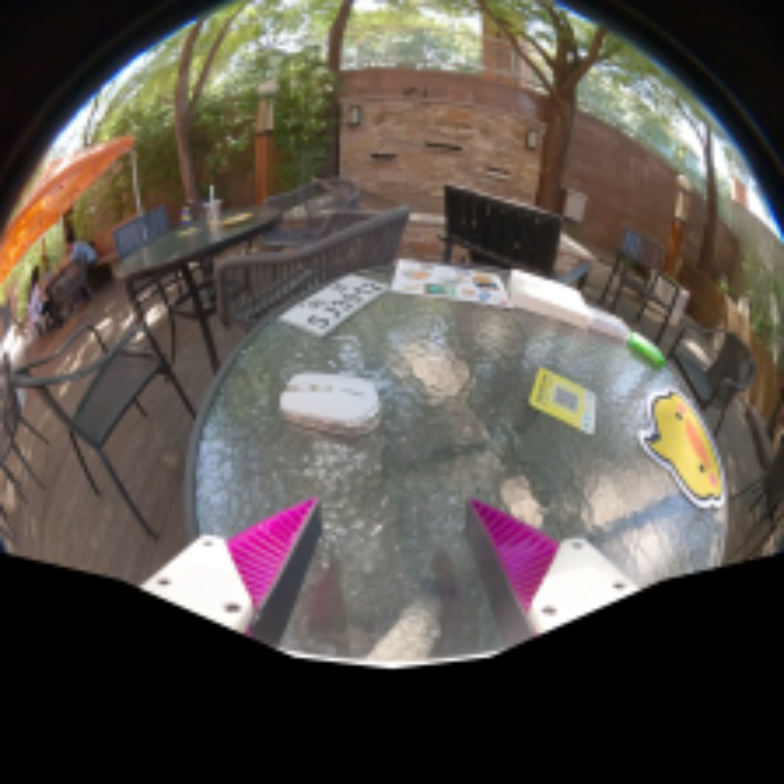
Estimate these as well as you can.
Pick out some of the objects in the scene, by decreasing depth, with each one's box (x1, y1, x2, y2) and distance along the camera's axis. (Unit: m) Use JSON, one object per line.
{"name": "black metal chair", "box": [259, 178, 360, 248], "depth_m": 1.929}
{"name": "clear plastic cup", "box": [203, 200, 220, 224], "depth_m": 0.937}
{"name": "black metal chair", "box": [441, 186, 592, 287], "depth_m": 0.925}
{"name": "white box", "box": [511, 270, 592, 329], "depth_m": 0.465}
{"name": "white number sign", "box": [280, 276, 388, 336], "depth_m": 0.442}
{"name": "yellow card", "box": [528, 368, 595, 434], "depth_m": 0.331}
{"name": "white computer mouse", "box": [280, 374, 382, 430], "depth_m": 0.278}

